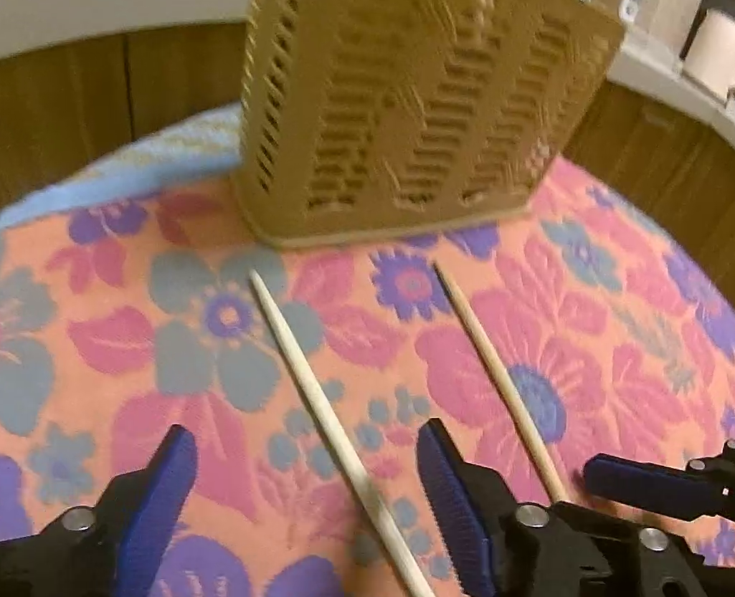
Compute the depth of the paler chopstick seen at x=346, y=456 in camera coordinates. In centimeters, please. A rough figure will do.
~14 cm
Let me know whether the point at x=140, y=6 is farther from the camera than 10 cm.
yes
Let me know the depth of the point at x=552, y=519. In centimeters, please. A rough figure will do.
~7 cm
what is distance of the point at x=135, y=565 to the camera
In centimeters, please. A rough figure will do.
~6 cm
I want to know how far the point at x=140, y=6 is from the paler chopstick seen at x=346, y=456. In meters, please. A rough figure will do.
~0.29 m
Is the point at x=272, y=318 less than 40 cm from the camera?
yes
